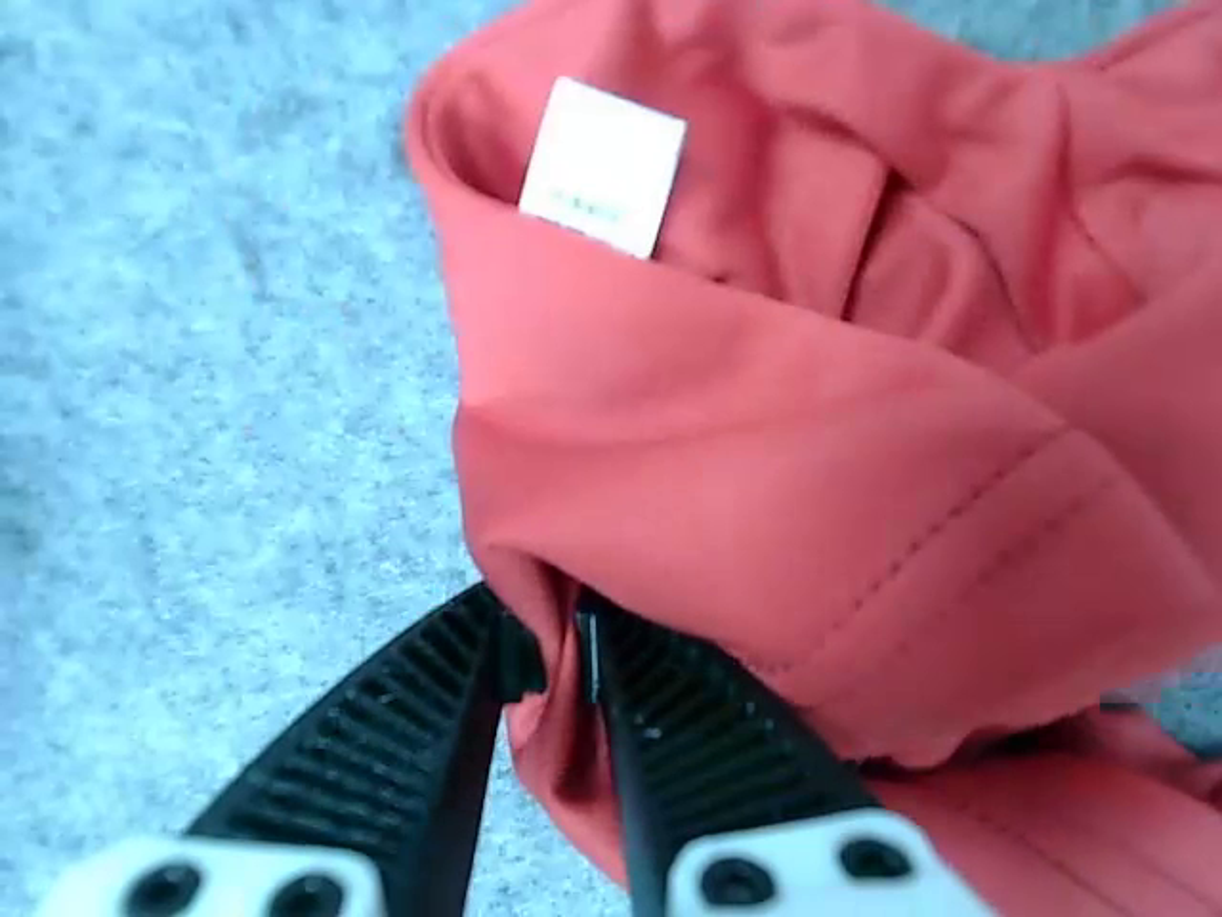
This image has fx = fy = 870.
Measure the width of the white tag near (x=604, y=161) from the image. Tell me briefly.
Measured across, the white tag near (x=604, y=161) comes to 0.7 inches.
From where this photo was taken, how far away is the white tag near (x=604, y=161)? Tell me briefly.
From the viewpoint of this photo, the white tag near (x=604, y=161) is 4.2 inches away.
